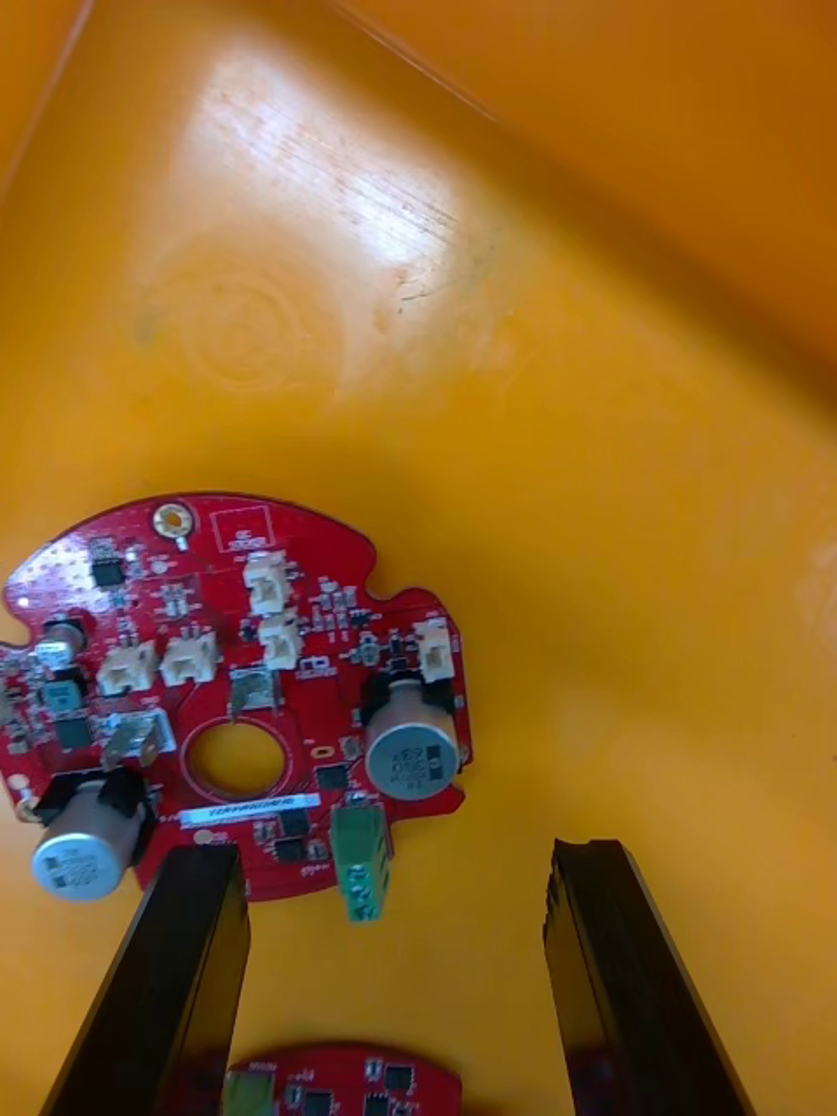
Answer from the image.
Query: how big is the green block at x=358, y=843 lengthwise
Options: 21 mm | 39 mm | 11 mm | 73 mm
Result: 21 mm
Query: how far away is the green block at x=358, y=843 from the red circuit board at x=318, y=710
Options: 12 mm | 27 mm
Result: 27 mm
